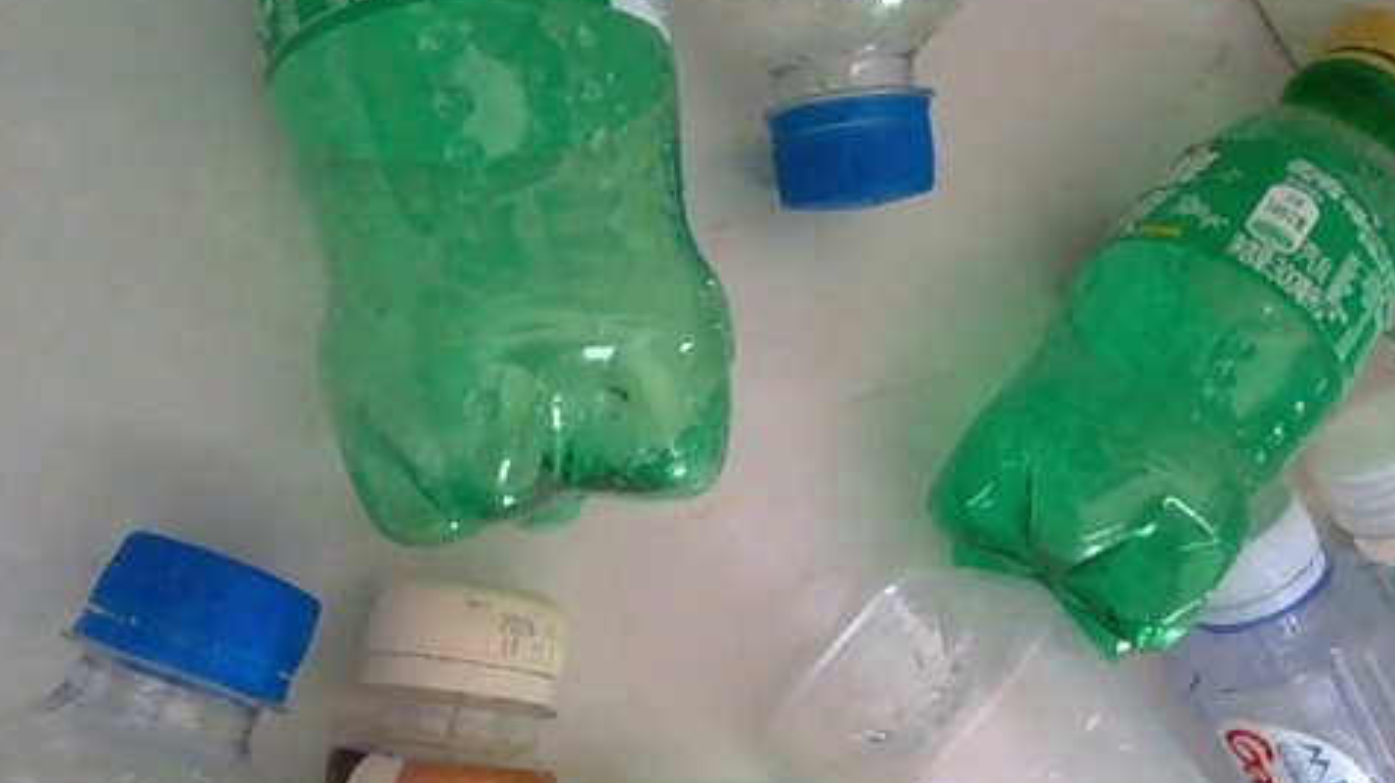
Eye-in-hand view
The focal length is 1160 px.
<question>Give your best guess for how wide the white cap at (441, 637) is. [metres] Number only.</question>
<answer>0.016</answer>
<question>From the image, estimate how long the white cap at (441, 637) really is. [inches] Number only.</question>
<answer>1.2</answer>
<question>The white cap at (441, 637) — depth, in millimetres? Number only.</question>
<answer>181</answer>
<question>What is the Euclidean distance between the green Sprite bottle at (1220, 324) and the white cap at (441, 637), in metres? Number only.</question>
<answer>0.149</answer>
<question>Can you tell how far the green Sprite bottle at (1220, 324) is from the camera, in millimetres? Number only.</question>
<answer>215</answer>
